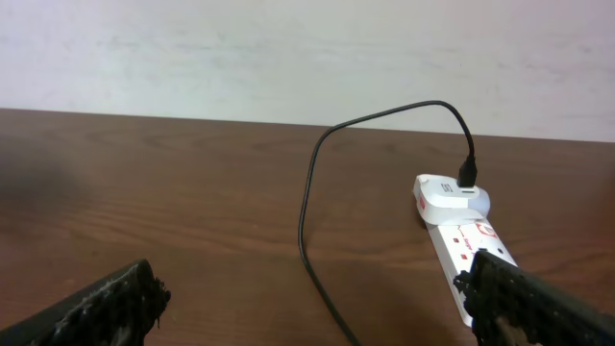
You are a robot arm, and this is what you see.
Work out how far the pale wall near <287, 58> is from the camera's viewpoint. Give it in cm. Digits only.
56.6

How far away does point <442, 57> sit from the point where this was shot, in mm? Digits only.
544

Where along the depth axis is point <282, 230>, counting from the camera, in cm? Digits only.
35.3

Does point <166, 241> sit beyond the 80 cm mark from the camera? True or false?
false

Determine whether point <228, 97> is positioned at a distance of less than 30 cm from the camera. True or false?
false

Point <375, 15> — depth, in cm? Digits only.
51.8

